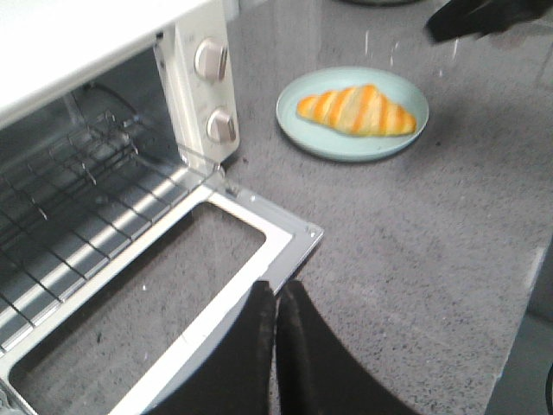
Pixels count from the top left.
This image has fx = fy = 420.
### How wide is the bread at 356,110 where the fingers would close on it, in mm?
66mm.

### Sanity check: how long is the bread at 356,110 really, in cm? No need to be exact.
14cm.

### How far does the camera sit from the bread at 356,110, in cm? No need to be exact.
54cm.

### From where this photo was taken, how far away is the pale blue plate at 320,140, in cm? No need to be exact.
55cm.

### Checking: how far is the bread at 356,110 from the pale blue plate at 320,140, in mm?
59mm.

